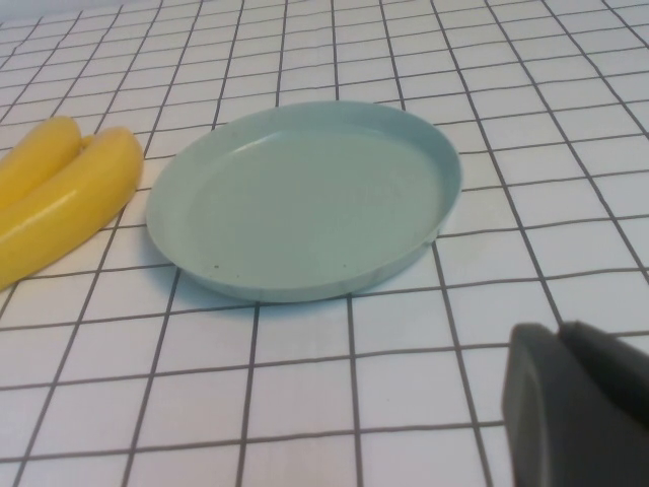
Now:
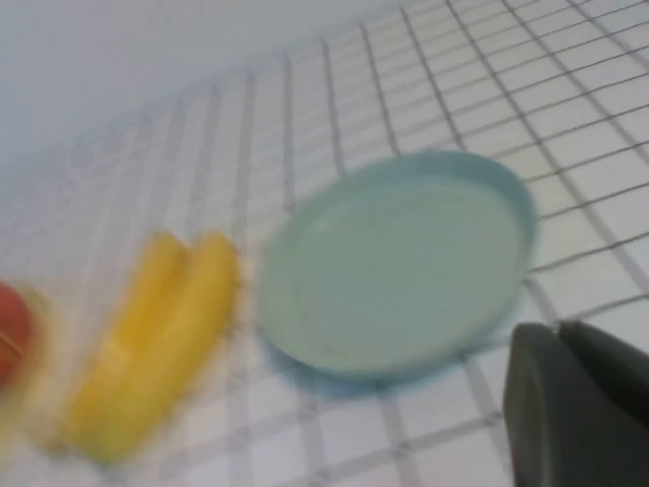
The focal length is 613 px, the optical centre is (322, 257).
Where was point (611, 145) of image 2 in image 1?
[546, 137]
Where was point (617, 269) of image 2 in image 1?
[522, 250]
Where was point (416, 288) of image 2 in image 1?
[324, 230]
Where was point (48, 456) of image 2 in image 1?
out of view
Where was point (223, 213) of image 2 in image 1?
[142, 118]
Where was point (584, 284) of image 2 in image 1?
[488, 258]
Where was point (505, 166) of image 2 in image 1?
[440, 131]
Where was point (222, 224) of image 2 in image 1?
[138, 129]
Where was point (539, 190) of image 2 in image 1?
[467, 163]
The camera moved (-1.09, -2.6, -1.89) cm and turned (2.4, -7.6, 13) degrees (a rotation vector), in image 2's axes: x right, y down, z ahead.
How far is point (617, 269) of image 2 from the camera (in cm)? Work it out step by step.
Match in image 1: (522, 250)
Lens distortion: small
With the camera's turn undone = (522, 250) rotated by (-2.4, 7.6, -13) degrees = (611, 219)
Shift in y = 219 − 269 = -50 px
Pixels from centre = 219 − 257 = -38 px
Depth = (focal length × move down − pixels from centre × move ahead) ÷ shift = (613 × (-2.6) − (-38) × (-1.89)) ÷ (-50) = (-1593.8 − 71.82) ÷ (-50) = -1665.62 ÷ (-50) = 33.3 cm
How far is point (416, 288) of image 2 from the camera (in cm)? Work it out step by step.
Match in image 1: (324, 230)
Lens distortion: small
With the camera's turn undone = (324, 230) rotated by (-2.4, 7.6, -13) degrees = (402, 246)
Shift in y = 246 − 288 = -42 px
Pixels from centre = 246 − 257 = -11 px
Depth = (focal length × move down − pixels from centre × move ahead) ÷ shift = (613 × (-2.6) − (-11) × (-1.89)) ÷ (-42) = (-1593.8 − 20.79) ÷ (-42) = -1614.59 ÷ (-42) = 38.4 cm
